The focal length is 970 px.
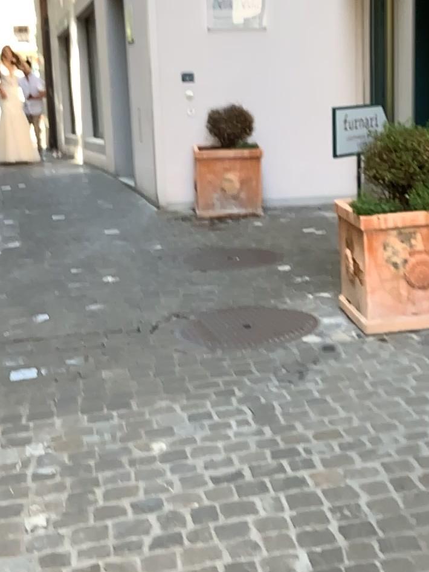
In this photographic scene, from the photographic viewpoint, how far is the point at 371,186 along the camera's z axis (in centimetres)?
457

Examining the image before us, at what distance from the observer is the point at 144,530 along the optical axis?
2829mm

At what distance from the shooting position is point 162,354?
443 centimetres

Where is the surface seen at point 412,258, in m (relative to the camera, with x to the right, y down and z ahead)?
(0.89, -0.12, 4.35)

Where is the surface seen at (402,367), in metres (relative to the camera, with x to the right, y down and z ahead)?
(0.79, 0.34, 4.03)

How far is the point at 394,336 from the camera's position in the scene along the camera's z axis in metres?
4.44

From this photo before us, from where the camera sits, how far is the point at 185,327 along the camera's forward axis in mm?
4829

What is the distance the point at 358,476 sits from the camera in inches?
120

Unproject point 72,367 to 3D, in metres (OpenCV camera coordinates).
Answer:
(-0.62, 0.36, 4.33)

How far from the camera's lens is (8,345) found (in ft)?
15.5

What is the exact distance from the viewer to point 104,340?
470 centimetres

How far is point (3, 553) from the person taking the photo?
9.08ft
